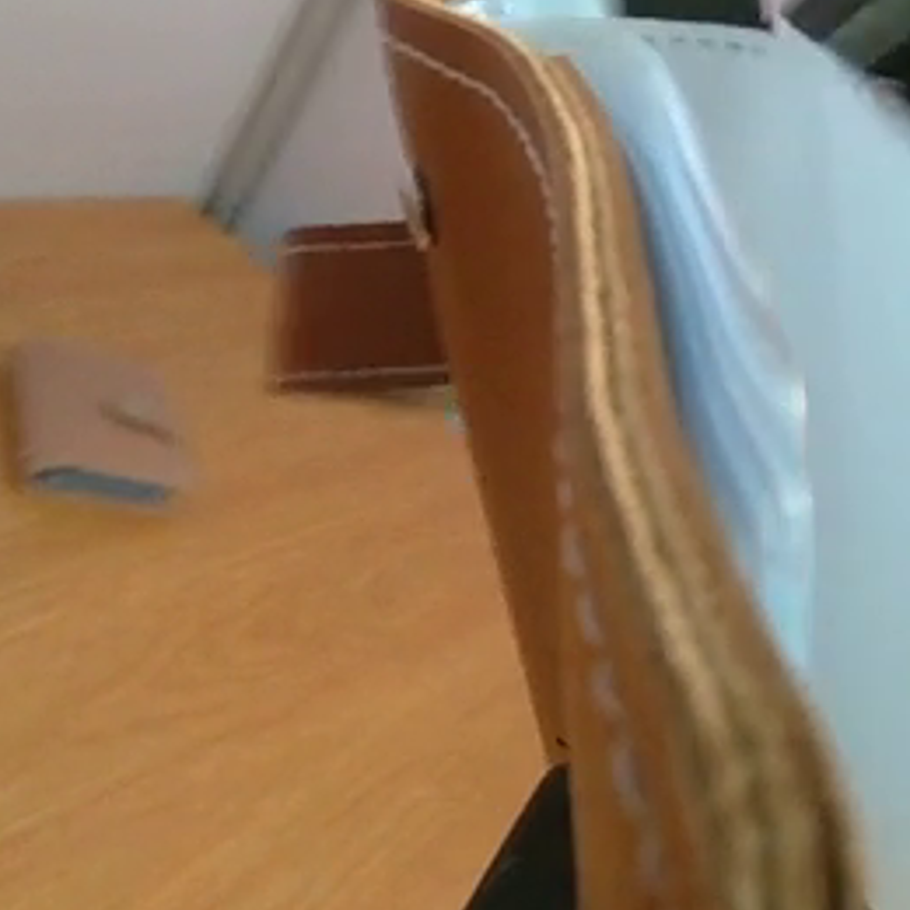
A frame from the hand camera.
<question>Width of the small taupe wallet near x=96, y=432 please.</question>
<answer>8.1cm</answer>
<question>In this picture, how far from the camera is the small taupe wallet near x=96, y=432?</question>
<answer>67.4cm</answer>
